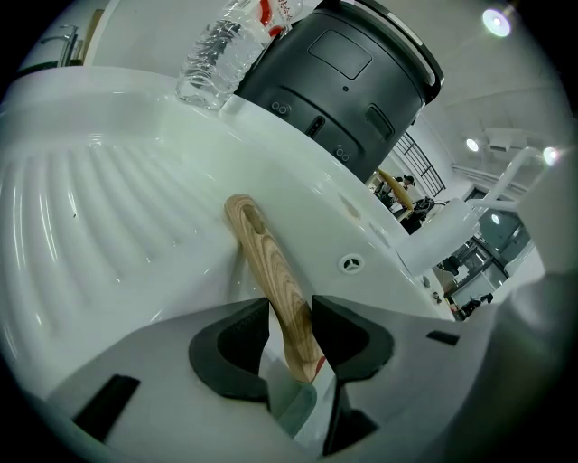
1. checking depth order, pixel [375, 168] or pixel [404, 259] nearer the camera? Reply in plain English.
When pixel [375, 168] and pixel [404, 259] are compared by distance to the camera, the closer is pixel [404, 259].
2. checking depth order, pixel [228, 130] or pixel [199, 229] nearer the camera? Reply in plain English.
When pixel [228, 130] and pixel [199, 229] are compared by distance to the camera, the closer is pixel [199, 229].
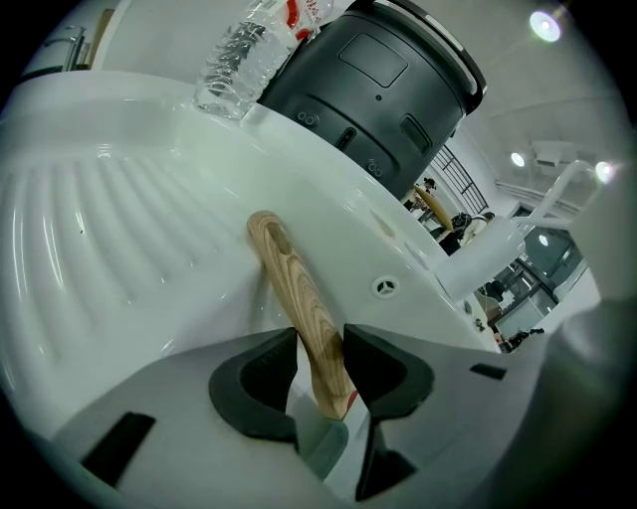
3. checking depth order, pixel [251, 168] or pixel [327, 148] nearer the camera? Reply in plain English.
When pixel [251, 168] and pixel [327, 148] are compared by distance to the camera, the closer is pixel [251, 168].
4. checking depth order, pixel [379, 163] or pixel [406, 263] nearer the camera? Reply in plain English.
When pixel [379, 163] and pixel [406, 263] are compared by distance to the camera, the closer is pixel [406, 263].
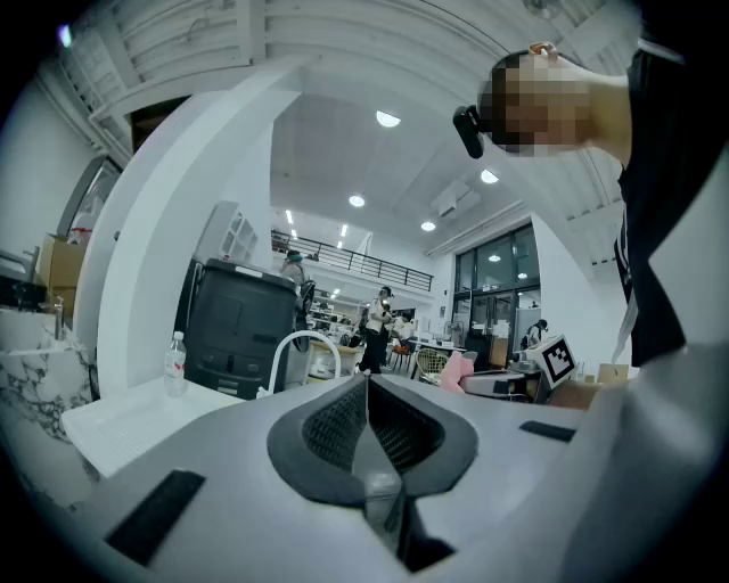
5. checking depth order, pixel [488, 374] or pixel [362, 300] nearer the camera? Reply in plain English.
When pixel [488, 374] and pixel [362, 300] are compared by distance to the camera, the closer is pixel [488, 374].
6. checking depth order, pixel [418, 157] or pixel [230, 172] nearer the camera? Reply in plain English.
When pixel [418, 157] and pixel [230, 172] are compared by distance to the camera, the closer is pixel [230, 172].
